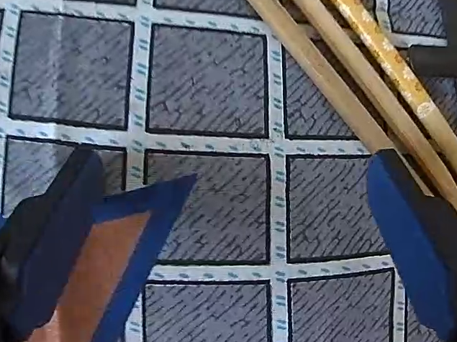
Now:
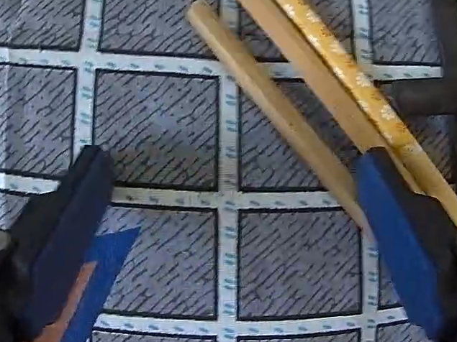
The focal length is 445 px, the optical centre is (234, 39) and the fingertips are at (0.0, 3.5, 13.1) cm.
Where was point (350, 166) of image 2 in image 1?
[378, 120]
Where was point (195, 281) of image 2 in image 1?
[249, 224]
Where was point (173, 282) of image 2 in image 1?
[228, 226]
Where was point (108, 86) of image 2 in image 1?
[164, 39]
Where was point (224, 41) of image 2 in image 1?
[268, 5]
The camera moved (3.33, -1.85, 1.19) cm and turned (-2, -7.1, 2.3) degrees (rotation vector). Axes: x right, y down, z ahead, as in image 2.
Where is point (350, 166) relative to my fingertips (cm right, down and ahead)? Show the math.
Match in image 1: (378, 120)
Lens distortion: small
Without the rotation = (378, 120) rotated by (2, 7.1, -2.3) degrees = (444, 100)
Shift in x = 444 - 350 = 94 px
Pixels from centre = 444 - 234 = 210 px
Depth = (focal length * move right - pixels from centre * move ahead) / shift = (445 * 3.33 - 210 * 1.19) / 94 = (1481.85 - 249.9) / 94 = 1231.95 / 94 = 13.1 cm
Right of the camera ~ 3.6 cm
Down from the camera ~ 4.0 cm
Offset = (right, down, depth) - fingertips = (3.6, 4.0, 13.1) - (0.0, 3.5, 13.1) = (3.6, 0.5, 0.0) cm
Would the fingertips close on that exact spot? maybe
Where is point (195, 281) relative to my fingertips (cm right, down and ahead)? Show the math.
Match in image 1: (249, 224)
Lens distortion: significant, but it mostly cancels in the depth
Without the rotation = (249, 224) rotated by (2, 7.1, -2.3) degrees = (311, 206)
Shift in x = 311 - 195 = 116 px
Pixels from centre = 311 - 234 = 77 px
Depth = (focal length * move right - pixels from centre * move ahead) / shift = (445 * 3.33 - 77 * 1.19) / 116 = (1481.85 - 91.63) / 116 = 1390.22 / 116 = 12.0 cm
Right of the camera ~ -1.2 cm
Down from the camera ~ 7.3 cm
Offset = (right, down, depth) - fingertips = (-1.2, 7.3, 12.0) - (0.0, 3.5, 13.1) = (-1.2, 3.8, -1.1) cm
Would the fingertips close on that exact spot? no
